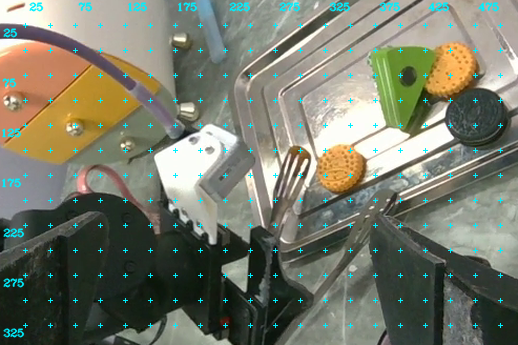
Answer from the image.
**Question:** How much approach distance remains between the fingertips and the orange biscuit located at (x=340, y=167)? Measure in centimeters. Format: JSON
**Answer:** {"answer_cm": 20.5}

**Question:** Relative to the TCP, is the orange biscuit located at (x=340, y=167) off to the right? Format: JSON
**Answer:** {"answer": true}

